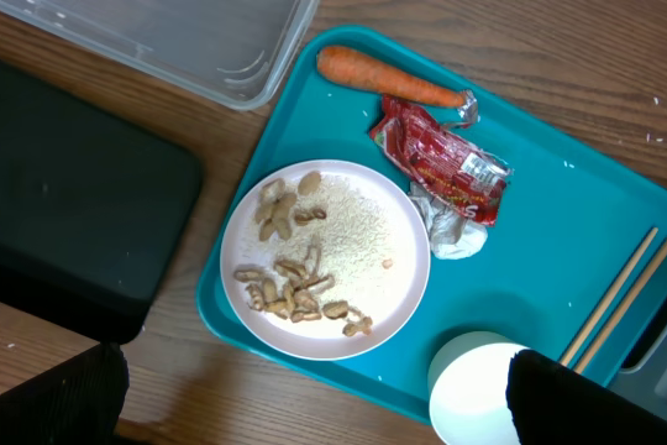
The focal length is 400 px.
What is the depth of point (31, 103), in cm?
33.8
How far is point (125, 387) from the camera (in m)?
0.098
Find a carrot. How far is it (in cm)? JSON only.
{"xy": [348, 67], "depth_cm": 31.7}
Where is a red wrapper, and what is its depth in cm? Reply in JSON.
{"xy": [442, 161], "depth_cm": 34.6}
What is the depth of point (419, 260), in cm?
36.5
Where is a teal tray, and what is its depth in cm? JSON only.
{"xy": [582, 208], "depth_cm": 37.7}
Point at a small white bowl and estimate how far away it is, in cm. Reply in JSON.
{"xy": [469, 366], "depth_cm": 39.7}
